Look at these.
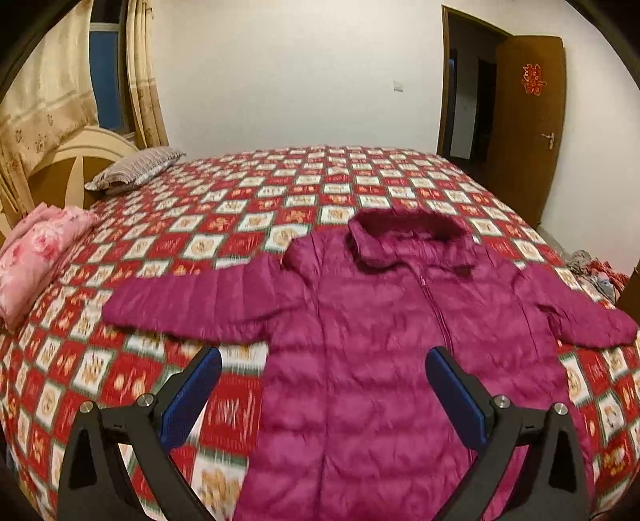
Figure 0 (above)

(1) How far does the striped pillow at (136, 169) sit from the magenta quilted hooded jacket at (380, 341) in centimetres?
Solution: 133.1 cm
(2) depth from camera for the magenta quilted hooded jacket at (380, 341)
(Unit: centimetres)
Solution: 27.1 cm
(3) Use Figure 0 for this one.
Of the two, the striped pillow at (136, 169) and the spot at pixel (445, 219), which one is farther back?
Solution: The striped pillow at (136, 169)
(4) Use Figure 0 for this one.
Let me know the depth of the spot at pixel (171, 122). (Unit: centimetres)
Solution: 148.1 cm
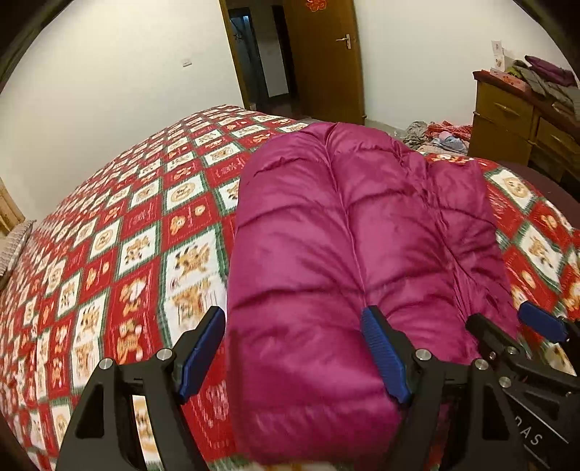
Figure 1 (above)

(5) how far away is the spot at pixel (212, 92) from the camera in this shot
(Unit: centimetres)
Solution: 156.3 cm
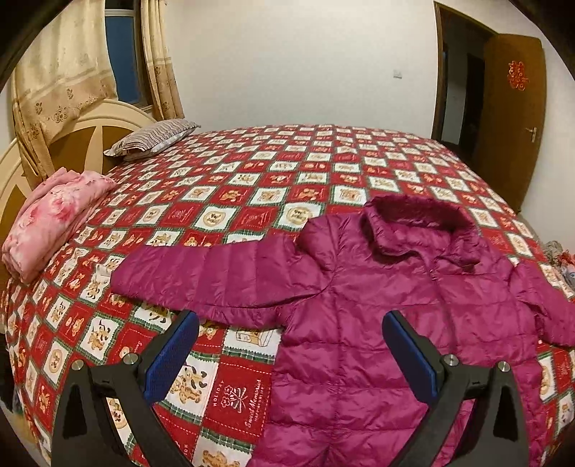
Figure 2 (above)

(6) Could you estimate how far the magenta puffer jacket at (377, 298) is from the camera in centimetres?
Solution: 26.1 cm
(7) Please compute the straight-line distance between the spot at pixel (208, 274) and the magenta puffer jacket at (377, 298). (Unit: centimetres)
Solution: 24.1 cm
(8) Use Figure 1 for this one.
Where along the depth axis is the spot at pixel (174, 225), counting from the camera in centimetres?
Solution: 29.0 cm
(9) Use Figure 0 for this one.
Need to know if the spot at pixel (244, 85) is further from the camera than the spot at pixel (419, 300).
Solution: Yep
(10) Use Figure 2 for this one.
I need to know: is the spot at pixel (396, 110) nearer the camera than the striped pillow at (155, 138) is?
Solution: Nope
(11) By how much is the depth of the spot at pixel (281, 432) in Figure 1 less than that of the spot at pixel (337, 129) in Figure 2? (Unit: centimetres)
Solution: 97.0 cm
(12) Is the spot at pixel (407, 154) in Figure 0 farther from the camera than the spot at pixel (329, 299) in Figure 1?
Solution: Yep
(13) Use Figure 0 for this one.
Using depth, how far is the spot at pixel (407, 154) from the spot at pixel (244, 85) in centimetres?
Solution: 145.9 cm
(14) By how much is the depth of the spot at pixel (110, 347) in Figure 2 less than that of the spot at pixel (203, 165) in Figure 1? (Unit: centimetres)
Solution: 19.2 cm
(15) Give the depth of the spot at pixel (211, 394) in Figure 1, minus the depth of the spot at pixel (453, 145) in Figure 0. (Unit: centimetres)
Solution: -300.9 cm
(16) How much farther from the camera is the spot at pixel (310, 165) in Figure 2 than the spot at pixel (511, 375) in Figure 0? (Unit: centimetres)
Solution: 41.8 cm
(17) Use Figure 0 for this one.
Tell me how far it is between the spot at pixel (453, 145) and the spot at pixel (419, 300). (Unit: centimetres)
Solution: 404.8 cm
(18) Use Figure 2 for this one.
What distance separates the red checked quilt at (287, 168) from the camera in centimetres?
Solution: 62.1 cm
